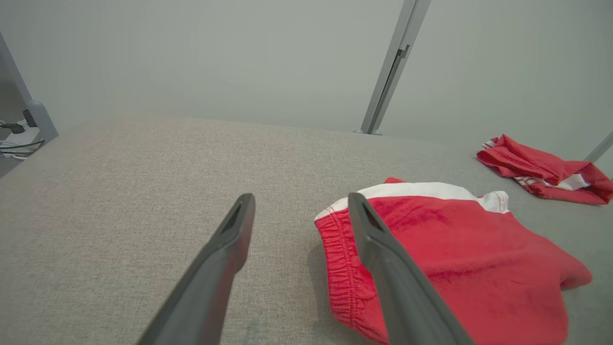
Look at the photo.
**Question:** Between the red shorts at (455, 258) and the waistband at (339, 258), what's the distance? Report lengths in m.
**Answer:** The distance is about 0.10 meters.

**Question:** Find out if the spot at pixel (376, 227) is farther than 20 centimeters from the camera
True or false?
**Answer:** False

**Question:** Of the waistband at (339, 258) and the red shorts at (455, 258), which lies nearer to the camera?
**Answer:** The waistband is the nearer one.

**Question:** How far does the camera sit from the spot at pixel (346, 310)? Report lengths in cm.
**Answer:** About 15 centimeters.

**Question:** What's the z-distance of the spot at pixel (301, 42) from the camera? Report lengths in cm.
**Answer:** Roughly 58 centimeters.

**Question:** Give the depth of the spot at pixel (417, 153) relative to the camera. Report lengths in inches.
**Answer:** Its depth is about 17 inches.

